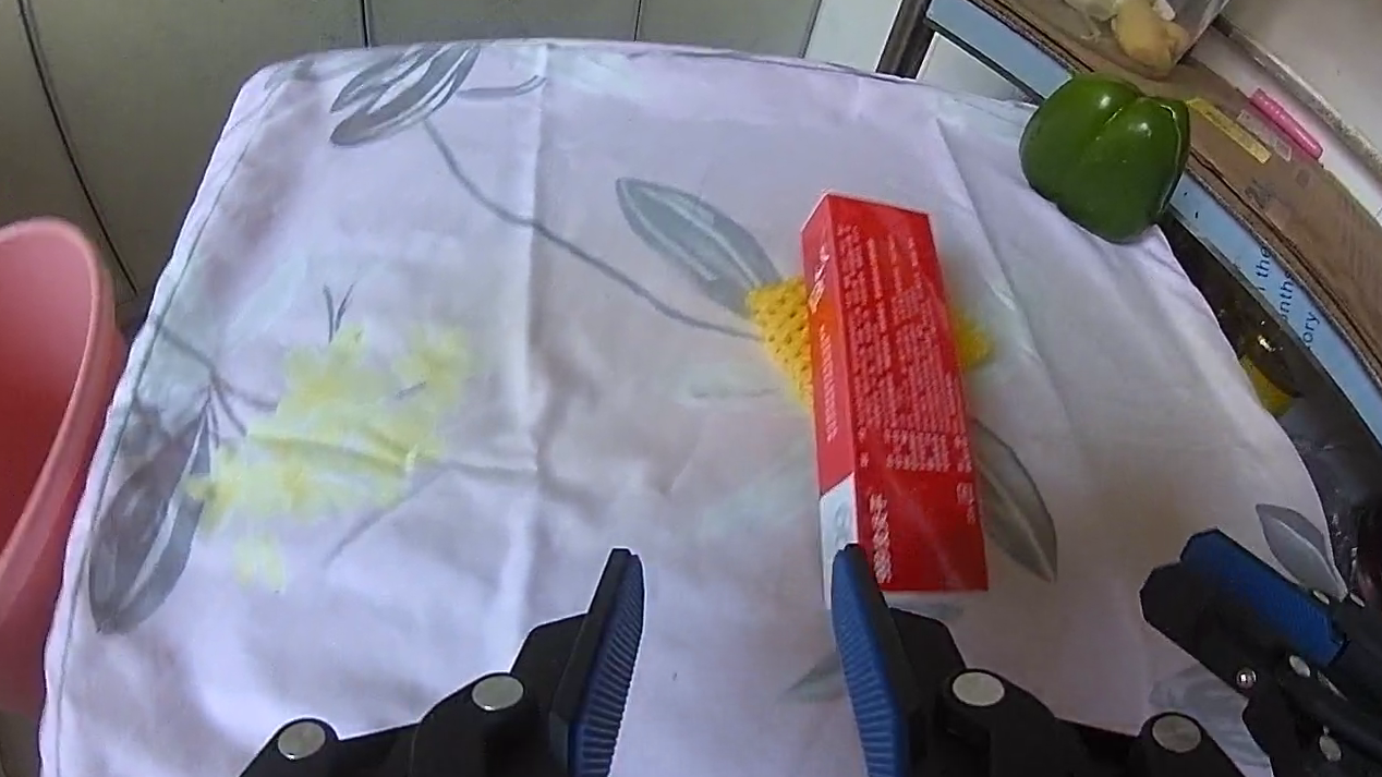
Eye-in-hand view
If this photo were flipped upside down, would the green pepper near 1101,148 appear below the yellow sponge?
yes
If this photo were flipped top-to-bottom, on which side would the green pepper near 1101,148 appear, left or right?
right
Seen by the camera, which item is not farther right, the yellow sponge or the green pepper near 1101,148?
the yellow sponge
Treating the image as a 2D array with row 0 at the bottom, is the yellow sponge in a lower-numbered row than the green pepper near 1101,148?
yes
